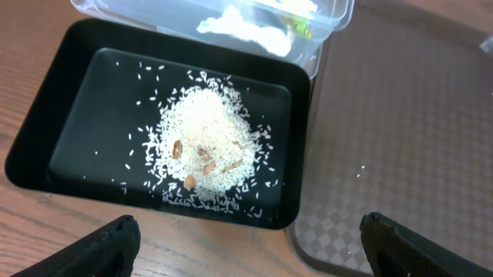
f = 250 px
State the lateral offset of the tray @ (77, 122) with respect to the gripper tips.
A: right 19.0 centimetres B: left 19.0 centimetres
B
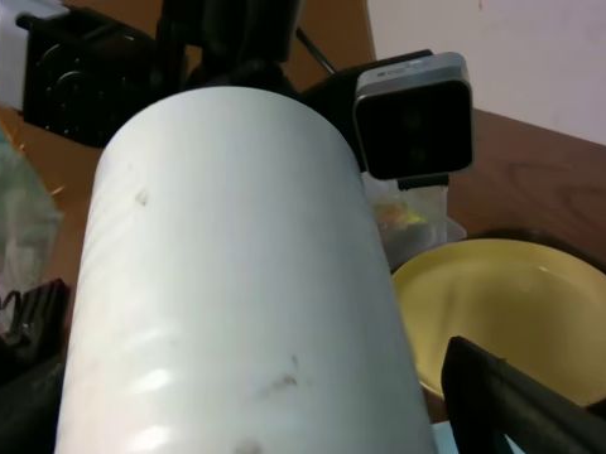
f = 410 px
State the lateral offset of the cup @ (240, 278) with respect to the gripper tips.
left 0.3 centimetres
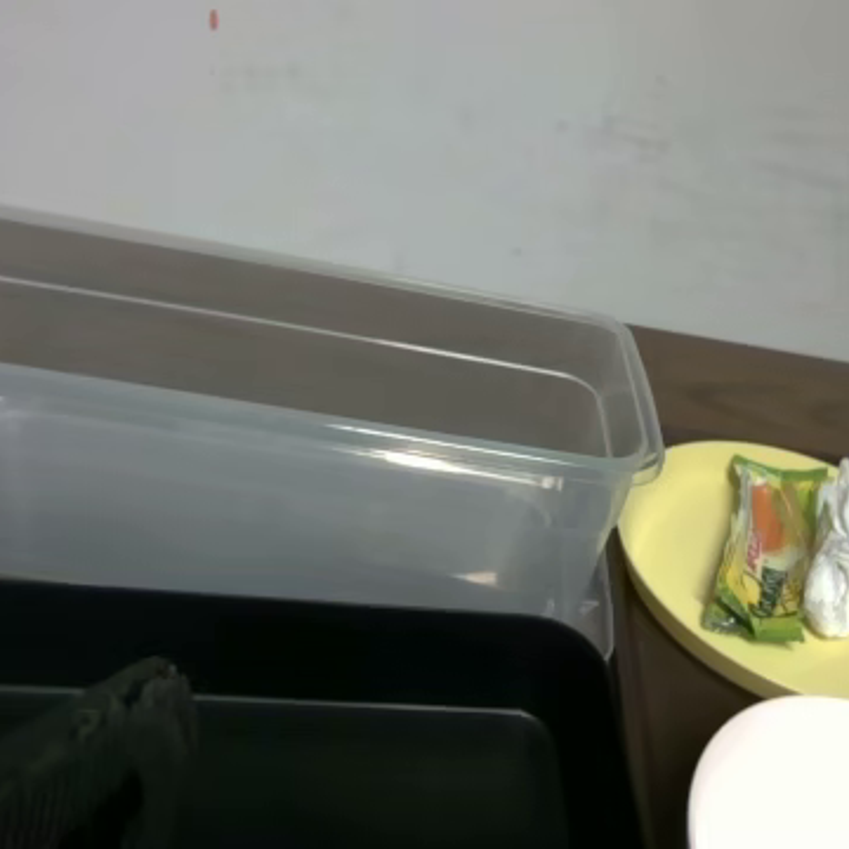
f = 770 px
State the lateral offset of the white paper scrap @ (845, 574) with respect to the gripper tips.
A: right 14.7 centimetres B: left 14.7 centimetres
A
